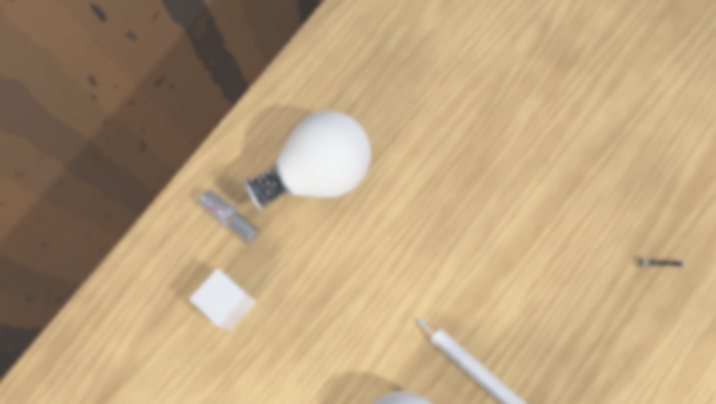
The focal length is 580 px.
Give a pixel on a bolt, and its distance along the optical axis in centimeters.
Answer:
(661, 264), 38.3 centimeters

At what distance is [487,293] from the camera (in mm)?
391

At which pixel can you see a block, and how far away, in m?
[222,301], 0.378 m

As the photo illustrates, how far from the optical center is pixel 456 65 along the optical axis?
0.449 m

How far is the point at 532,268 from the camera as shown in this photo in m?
0.394

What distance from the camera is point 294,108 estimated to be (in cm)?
45.1

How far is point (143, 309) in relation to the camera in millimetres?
409

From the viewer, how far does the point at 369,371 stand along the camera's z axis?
14.99 inches

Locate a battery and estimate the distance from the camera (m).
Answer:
[228,216], 0.412 m

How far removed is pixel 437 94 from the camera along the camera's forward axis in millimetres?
443
